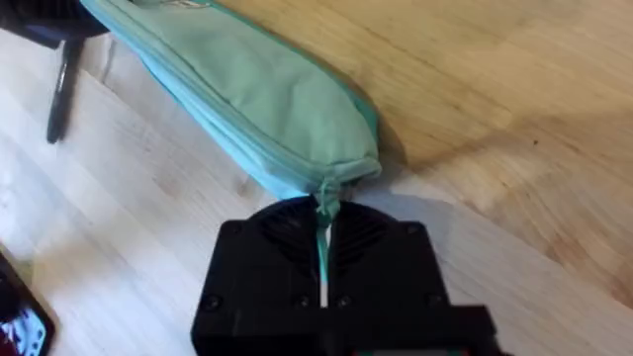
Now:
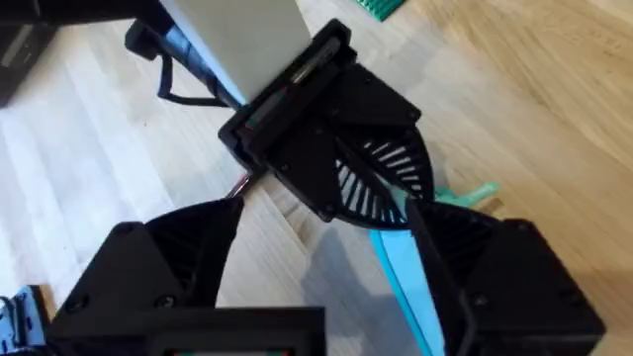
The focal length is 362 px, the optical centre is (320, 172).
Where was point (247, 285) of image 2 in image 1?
[100, 154]
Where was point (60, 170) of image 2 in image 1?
out of view
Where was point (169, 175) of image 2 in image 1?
[21, 94]
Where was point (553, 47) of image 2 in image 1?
out of view
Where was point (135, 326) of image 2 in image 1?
on the gripper
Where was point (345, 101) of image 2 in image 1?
out of view
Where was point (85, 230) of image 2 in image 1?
out of view
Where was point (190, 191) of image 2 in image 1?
[38, 99]
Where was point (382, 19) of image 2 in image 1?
out of view
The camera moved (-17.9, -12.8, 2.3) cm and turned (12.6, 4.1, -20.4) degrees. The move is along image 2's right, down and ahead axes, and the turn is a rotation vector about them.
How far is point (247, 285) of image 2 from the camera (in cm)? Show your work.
In image 1: (100, 154)
Lens distortion: small
Corrected for the turn = (100, 154) rotated by (-12.6, -4.1, 20.4) degrees = (73, 150)
Disparity in x = 73 - 247 = -174 px
Pixels from centre = 73 - 320 = -247 px
Depth = (focal length * move right - pixels from centre * move ahead) / disparity = (362 * (-17.9) - (-247) * 2.3) / (-174) = (-6479.8 - (-568.1)) / (-174) = -5911.7 / (-174) = 34.0 cm
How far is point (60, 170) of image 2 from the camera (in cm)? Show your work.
In image 1: out of view, so can't triangulate
Depth by eye ≈ 47.2 cm
